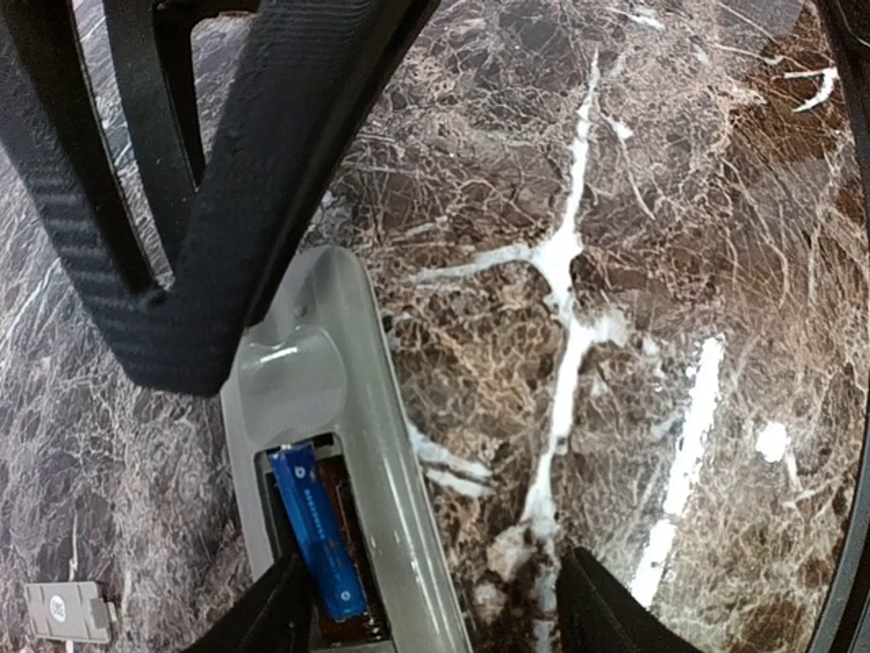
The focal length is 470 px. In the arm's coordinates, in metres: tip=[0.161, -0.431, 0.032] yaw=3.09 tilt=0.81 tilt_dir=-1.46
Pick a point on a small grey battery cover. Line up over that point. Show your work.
Small grey battery cover: at (68, 611)
Going straight down, the gripper lands at: (436, 574)
Offset right in the picture ≈ -0.145 m
Offset up in the picture ≈ -0.039 m
Picture right, in the arm's axes = (cos(yaw), sin(yaw)) = (cos(3.09), sin(3.09)) = (-0.999, 0.052)
Picture up, in the arm's axes = (-sin(yaw), cos(yaw)) = (-0.052, -0.999)
Move = offset right * picture right + offset up * picture up = -0.145 * (-0.999, 0.052) + (-0.039) * (-0.052, -0.999) = (0.147, 0.031) m
New position = tip + move = (0.161, -0.431) + (0.147, 0.031) = (0.308, -0.400) m
Distance to move = sqrt(0.147^2 + 0.031^2) = 0.150 m
Lined up before the move (within 0.02 m)? 0.150 >= 0.02, so no
